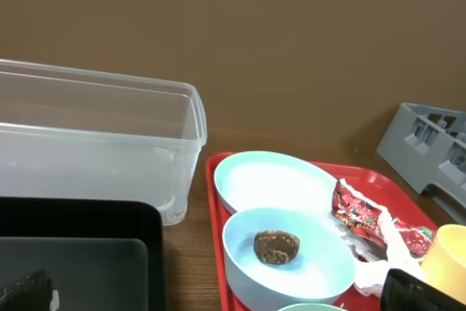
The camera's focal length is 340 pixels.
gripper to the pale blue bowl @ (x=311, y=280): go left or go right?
Right
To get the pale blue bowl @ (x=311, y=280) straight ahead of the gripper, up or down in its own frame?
Down
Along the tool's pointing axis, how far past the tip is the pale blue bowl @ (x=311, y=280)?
Approximately 17.4 cm
